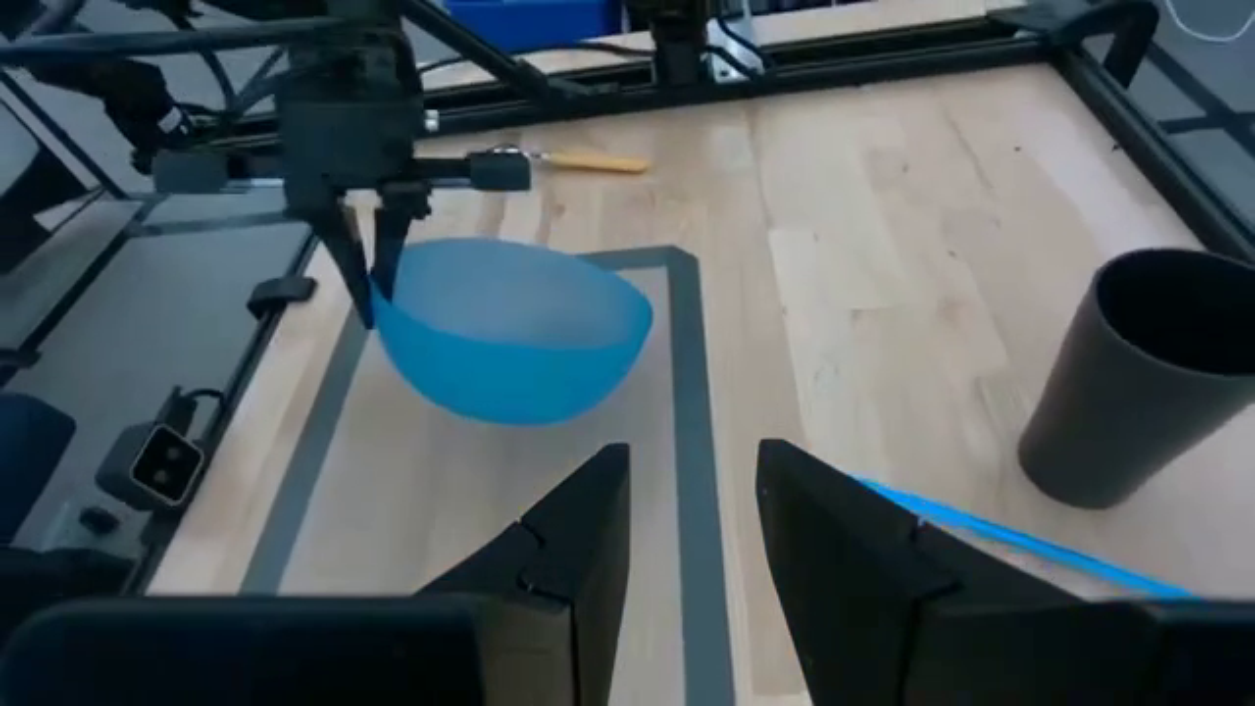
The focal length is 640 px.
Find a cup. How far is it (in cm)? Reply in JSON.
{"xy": [1150, 383], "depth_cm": 25.8}
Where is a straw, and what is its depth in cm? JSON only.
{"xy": [1020, 540], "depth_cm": 33.7}
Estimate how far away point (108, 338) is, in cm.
195.3
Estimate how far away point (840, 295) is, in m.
0.470
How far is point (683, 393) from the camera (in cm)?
43.4
